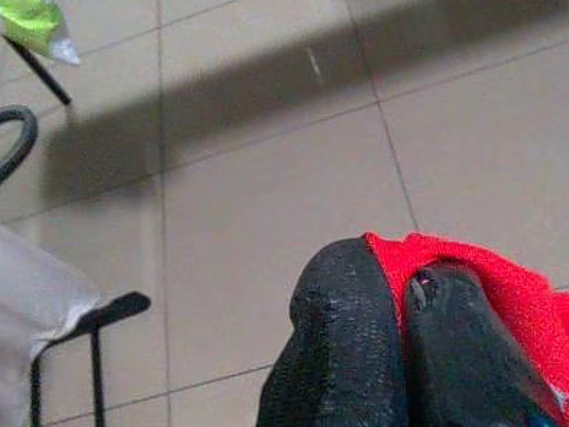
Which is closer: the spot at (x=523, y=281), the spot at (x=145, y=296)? the spot at (x=523, y=281)
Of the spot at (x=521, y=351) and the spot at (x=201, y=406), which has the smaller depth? the spot at (x=521, y=351)
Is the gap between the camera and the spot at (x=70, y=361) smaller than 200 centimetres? yes
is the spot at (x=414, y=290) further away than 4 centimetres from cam yes
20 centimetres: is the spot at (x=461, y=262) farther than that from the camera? no
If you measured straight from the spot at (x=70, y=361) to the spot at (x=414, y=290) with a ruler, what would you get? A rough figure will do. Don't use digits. one hundred twenty-three centimetres
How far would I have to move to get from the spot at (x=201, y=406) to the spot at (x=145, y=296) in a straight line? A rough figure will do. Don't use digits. twenty-six centimetres
